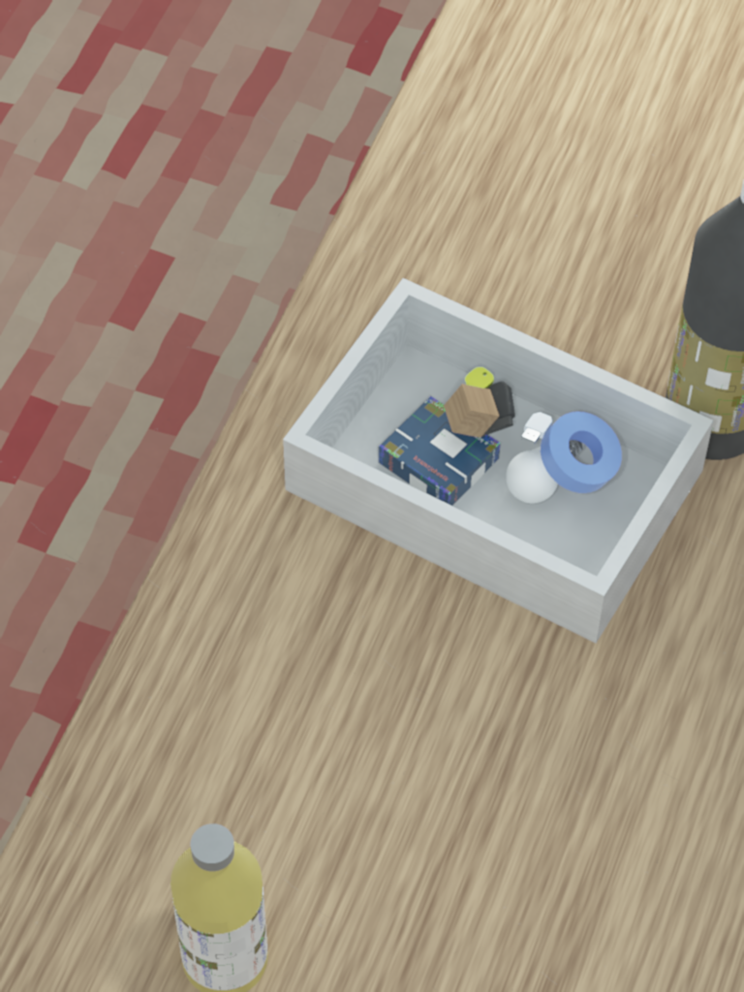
**Question:** What's the distance to the bottle @ (220, 913) from the camera position?
Options: 0.82 metres | 1.67 metres | 0.40 metres
**Answer:** 1.67 metres

**Question:** The cube @ (471, 410) width?
Options: 0.05 metres | 0.14 metres | 0.03 metres | 0.08 metres
**Answer:** 0.05 metres

**Question:** Estimate the distance from the camera to the box @ (437, 453).
Options: 4.18 metres | 2.03 metres
**Answer:** 2.03 metres

